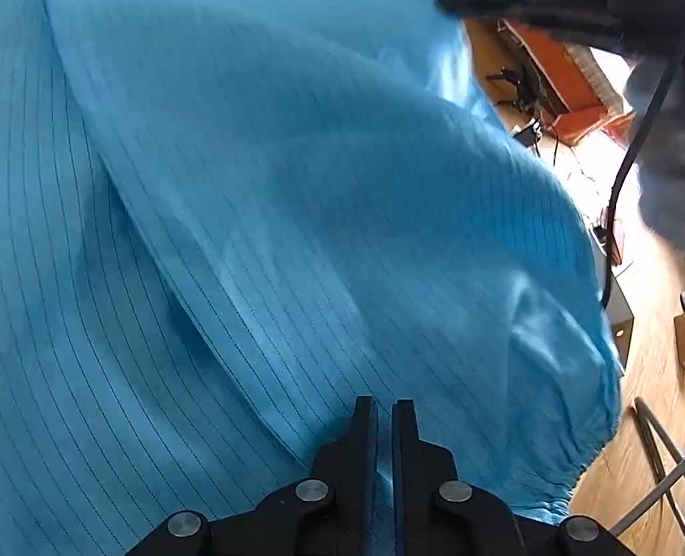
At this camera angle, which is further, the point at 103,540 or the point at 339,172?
the point at 339,172

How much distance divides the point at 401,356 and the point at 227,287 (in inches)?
2.55

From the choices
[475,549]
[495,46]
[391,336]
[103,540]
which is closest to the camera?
[475,549]

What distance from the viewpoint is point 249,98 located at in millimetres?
149

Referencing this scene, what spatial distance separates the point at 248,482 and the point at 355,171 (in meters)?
0.118

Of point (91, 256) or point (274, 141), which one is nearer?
point (91, 256)

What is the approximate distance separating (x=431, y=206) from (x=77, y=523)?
0.555ft

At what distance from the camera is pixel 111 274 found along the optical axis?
0.113m

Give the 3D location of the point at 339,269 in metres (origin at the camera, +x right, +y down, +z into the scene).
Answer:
(-0.001, -0.003, 0.149)

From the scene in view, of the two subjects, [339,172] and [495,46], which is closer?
[339,172]

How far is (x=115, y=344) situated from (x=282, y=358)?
5.2cm

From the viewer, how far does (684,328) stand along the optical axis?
1682mm

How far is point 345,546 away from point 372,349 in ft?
0.269

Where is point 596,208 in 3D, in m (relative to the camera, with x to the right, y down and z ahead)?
(1.073, -0.321, 1.512)

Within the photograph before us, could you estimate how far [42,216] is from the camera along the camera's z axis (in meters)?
0.102

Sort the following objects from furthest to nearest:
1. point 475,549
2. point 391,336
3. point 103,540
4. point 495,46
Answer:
point 495,46 > point 391,336 > point 103,540 > point 475,549

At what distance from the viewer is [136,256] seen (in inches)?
4.65

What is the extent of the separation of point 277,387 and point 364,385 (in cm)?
3.1

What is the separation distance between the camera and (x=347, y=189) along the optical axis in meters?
0.158

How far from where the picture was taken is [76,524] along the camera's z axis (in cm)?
8.3

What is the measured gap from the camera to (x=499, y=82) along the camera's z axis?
52.83 inches

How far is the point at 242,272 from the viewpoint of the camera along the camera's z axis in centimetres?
12.8

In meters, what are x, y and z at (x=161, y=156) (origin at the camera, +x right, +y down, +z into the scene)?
(-0.063, -0.043, 0.129)
